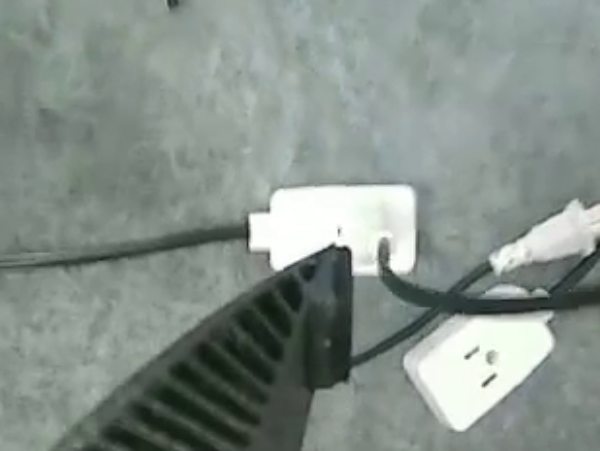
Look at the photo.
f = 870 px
The white socket block @ (340, 224) lies at roughly 29.9 cm from the camera.
Relative to the camera, the loose plug @ (564, 236) sits at a depth of 31.5 cm.
Relative to the camera, the spot at (142, 409) sits at a depth of 9.9 cm.
The z-distance from the camera to the spot at (412, 226) is 30.4 cm.
distance from the white socket block @ (340, 224) to the spot at (509, 175) is roughly 7.5 cm
